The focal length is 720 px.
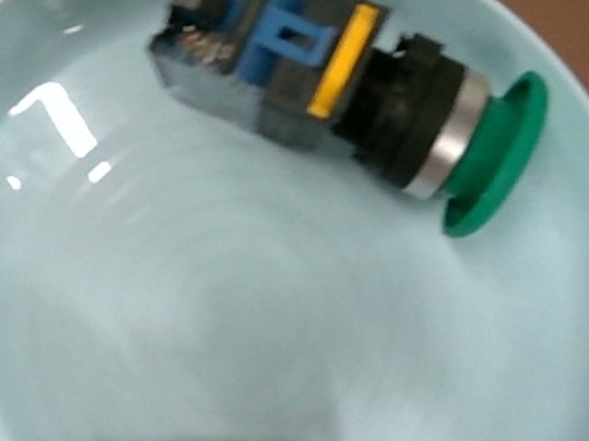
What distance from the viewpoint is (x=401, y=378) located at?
0.178 metres

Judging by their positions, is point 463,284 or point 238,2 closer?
point 238,2

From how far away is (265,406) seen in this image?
0.175 metres

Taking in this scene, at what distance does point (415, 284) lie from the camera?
178mm

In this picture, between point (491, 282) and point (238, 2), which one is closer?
point (238, 2)

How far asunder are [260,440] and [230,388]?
0.048ft

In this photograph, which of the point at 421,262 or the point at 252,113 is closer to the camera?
the point at 252,113

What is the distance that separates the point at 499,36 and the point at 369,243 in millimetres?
55

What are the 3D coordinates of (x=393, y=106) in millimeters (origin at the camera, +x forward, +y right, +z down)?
(147, 20, -23)

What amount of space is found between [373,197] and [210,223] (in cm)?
4.0

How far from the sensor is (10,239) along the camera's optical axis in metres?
0.172

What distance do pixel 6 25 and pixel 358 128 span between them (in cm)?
8.3

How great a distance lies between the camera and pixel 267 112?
5.90 inches

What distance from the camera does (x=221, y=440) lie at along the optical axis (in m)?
0.175

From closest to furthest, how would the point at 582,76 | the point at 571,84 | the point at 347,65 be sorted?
the point at 347,65, the point at 571,84, the point at 582,76

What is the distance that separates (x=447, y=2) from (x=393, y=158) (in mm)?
40

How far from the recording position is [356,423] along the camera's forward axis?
0.579ft

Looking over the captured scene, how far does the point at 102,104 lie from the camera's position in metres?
0.173

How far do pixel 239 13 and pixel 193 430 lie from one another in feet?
0.324

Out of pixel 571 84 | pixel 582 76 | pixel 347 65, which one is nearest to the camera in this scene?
pixel 347 65

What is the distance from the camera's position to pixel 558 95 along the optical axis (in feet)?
0.537

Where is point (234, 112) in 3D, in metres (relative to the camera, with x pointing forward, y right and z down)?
(0.163, -0.014, -0.025)

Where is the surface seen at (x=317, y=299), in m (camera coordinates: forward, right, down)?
(0.177, 0.005, 0.019)
